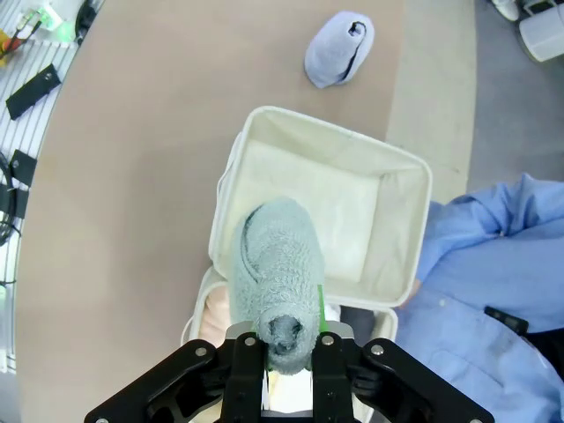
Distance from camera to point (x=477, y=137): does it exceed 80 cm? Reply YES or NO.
YES
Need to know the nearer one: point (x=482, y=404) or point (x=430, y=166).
point (x=482, y=404)
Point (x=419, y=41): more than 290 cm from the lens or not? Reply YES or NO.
NO
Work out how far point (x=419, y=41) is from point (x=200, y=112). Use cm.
around 169.1 cm
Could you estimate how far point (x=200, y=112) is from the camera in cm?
around 49.2 cm
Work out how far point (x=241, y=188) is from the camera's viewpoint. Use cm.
around 50.3 cm
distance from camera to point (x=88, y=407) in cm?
around 45.2 cm
